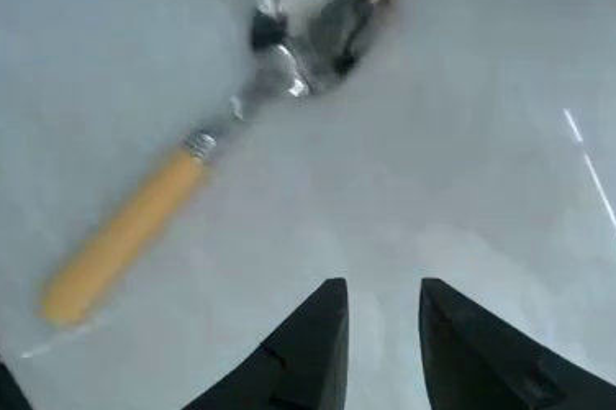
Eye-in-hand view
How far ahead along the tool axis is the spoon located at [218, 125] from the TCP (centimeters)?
Approximately 10.5 centimeters
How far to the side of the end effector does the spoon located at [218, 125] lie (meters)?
0.059 meters to the left
